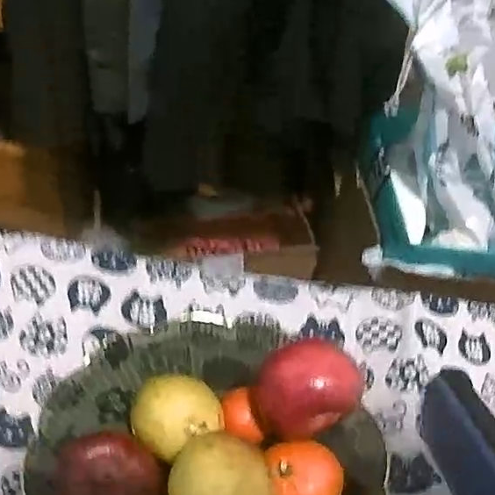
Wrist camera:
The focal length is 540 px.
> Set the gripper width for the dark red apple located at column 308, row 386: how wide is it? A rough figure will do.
Roughly 7 centimetres.
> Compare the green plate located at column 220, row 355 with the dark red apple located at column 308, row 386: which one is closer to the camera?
The dark red apple.
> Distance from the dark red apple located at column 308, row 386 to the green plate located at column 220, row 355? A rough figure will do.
I get 12 centimetres.
